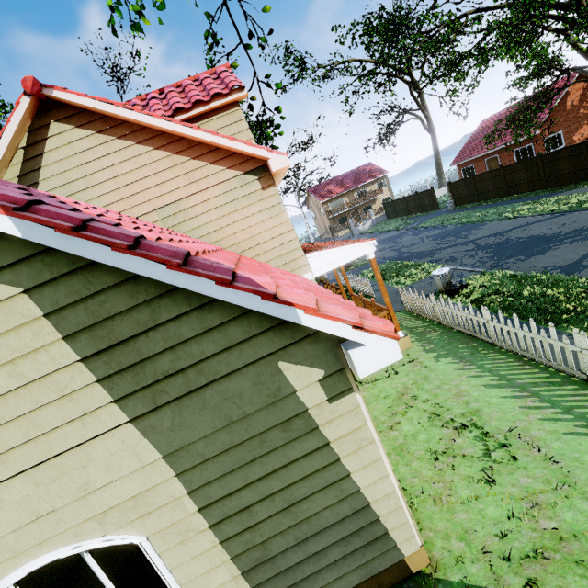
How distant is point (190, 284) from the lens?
8.26 feet

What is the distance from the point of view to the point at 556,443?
4680 millimetres

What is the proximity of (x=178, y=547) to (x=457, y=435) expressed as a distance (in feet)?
16.1

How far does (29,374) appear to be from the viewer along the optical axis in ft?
8.83

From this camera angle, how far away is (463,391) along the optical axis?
6.45 m

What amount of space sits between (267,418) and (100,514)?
6.34 ft

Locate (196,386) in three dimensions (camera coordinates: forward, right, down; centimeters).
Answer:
(296, -99, 93)

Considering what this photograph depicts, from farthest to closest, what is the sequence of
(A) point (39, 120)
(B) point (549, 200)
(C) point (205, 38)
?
(B) point (549, 200) > (C) point (205, 38) > (A) point (39, 120)

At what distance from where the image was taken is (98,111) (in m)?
6.60

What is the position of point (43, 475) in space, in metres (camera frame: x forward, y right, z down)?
(2.86, -2.43, 1.76)

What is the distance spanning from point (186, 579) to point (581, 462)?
5.53 metres

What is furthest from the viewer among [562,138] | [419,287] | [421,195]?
[421,195]

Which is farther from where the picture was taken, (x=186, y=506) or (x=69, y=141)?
(x=69, y=141)

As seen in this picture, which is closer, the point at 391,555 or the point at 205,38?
the point at 391,555

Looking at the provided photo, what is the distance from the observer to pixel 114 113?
6.50 m

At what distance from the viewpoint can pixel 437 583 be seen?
12.0ft

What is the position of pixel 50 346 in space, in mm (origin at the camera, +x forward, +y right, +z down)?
(2695, -2228, 484)

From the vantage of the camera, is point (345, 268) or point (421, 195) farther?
point (421, 195)

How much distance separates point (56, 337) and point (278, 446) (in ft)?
7.97

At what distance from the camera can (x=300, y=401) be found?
125 inches

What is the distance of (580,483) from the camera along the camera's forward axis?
4047 millimetres

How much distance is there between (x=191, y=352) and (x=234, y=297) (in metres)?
0.80

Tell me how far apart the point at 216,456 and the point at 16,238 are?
2749 millimetres
